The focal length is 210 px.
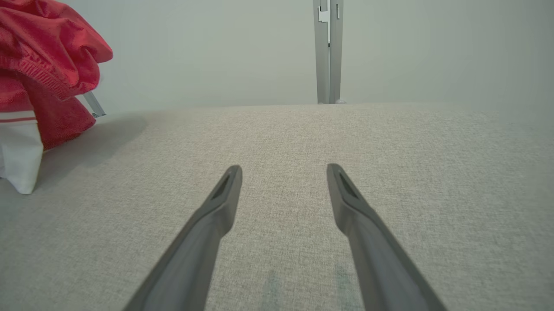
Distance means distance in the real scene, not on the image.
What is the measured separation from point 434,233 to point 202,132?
1.024 feet

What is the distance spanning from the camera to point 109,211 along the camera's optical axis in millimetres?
223

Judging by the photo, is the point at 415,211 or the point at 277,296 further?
the point at 415,211

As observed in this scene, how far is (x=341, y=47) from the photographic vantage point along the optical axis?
593 mm

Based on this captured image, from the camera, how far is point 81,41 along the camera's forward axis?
0.28 meters

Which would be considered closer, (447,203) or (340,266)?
(340,266)

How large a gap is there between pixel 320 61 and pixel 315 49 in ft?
0.12

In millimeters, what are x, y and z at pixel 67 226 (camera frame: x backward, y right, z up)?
(-218, -222, -76)

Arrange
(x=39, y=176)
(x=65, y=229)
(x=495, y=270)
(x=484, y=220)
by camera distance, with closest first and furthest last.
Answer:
1. (x=495, y=270)
2. (x=484, y=220)
3. (x=65, y=229)
4. (x=39, y=176)

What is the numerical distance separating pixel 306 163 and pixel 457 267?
0.480 ft

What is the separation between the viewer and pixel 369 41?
0.56 metres

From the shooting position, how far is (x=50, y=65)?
24.6 cm

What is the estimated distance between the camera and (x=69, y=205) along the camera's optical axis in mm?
243

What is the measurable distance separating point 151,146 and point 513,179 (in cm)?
42.9

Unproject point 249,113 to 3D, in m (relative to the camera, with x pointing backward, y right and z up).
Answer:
(-0.382, -0.048, 0.074)

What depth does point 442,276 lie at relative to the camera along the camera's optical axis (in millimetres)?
133

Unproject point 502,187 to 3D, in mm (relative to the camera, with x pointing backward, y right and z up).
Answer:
(-179, 199, -28)

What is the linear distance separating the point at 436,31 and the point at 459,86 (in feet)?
0.55

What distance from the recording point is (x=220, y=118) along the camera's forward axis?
0.38 m

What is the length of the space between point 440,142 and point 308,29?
0.48m

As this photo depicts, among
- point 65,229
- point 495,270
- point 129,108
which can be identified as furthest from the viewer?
point 129,108

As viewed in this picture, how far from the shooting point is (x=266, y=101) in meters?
0.74

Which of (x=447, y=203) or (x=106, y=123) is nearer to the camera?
(x=447, y=203)
